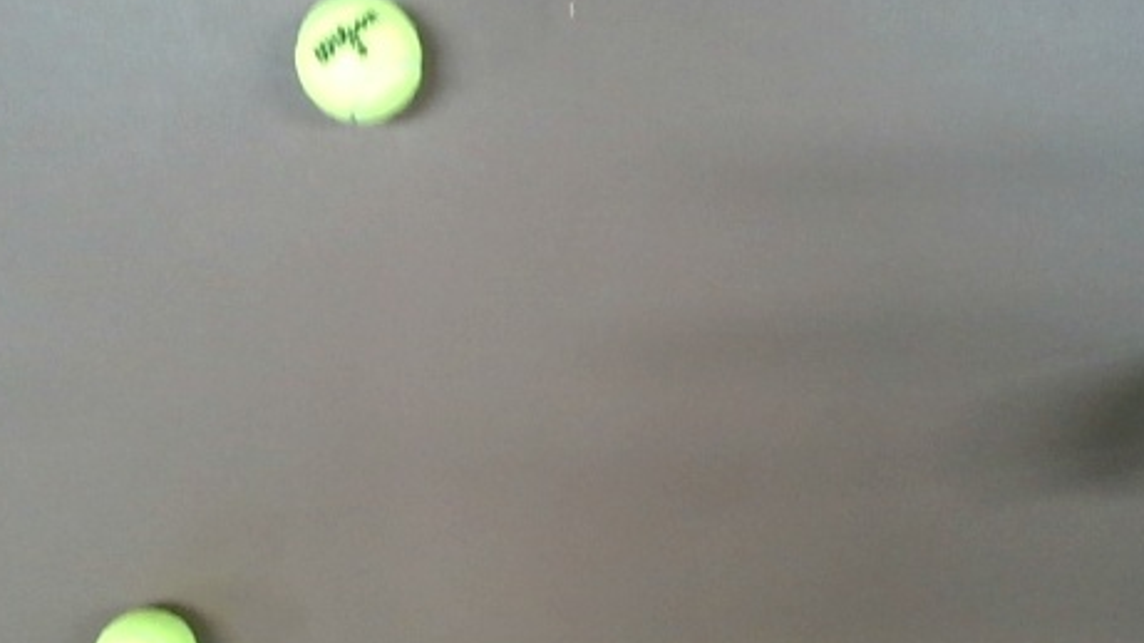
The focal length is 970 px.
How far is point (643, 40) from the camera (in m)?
0.560
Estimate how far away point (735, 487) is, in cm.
63.9
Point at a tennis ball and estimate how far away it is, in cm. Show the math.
Position in the image: (361, 55)
Endpoints: (296, 57), (420, 57)
Span in pixels = 420 - 296 = 124 px
Actual span ≈ 6.6 cm
Distance from the camera = focal length × actual span / span in pixels = 970 × 6.6 / 124 = 51.6 cm
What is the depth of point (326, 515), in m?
0.645
